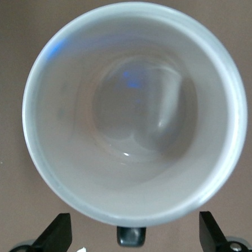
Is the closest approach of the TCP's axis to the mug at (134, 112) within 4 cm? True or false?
False
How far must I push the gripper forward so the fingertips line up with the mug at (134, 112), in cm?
About 2.2 cm, forward only.
